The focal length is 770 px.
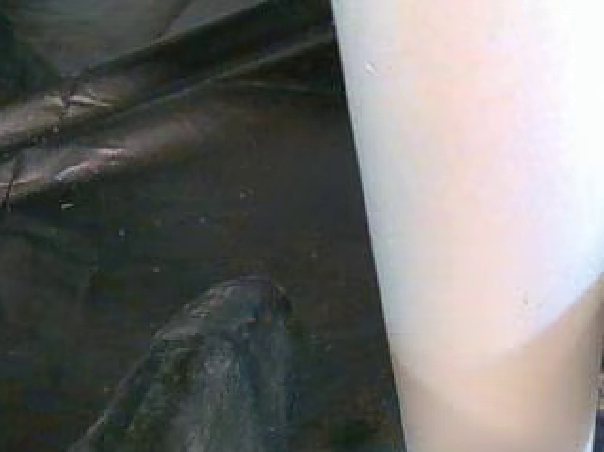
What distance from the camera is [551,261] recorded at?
7.9 cm

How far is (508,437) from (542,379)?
0.011 m

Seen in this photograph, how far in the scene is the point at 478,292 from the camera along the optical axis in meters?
0.083

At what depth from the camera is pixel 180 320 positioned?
0.087 metres

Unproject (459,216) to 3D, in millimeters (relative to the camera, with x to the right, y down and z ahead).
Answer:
(16, -1, 78)

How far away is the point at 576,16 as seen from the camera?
6.7 centimetres

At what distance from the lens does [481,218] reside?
77mm

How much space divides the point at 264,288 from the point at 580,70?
49 mm

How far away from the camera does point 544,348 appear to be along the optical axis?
86 mm

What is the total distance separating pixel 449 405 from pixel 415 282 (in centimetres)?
1.9

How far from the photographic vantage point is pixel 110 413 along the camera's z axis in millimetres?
72

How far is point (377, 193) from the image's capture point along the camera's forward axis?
85 mm

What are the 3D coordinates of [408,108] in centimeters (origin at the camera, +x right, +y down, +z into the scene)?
(1.0, -1.2, 7.5)

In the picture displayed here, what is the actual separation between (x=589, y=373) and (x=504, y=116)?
41 mm

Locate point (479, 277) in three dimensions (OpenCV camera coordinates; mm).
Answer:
(19, 5, 82)

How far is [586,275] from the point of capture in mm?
82
